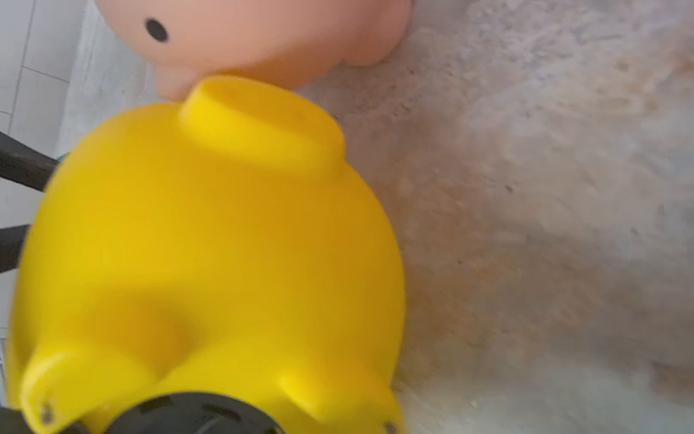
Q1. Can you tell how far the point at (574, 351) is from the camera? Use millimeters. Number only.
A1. 122

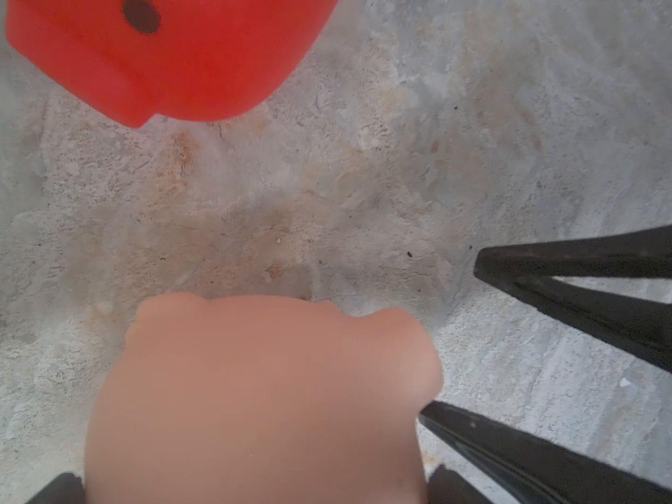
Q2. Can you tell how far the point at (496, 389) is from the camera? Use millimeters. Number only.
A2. 207

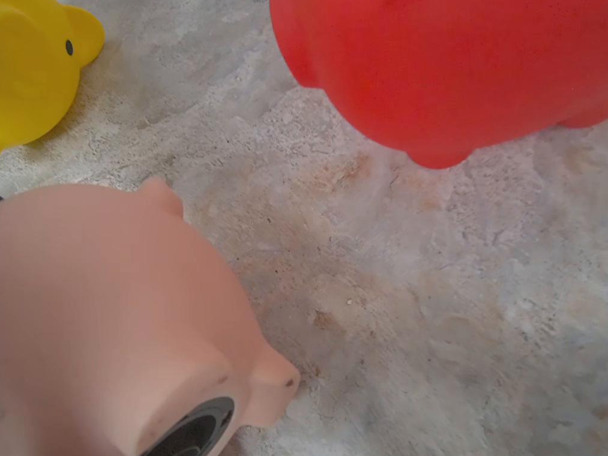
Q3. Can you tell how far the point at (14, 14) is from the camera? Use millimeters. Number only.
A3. 208

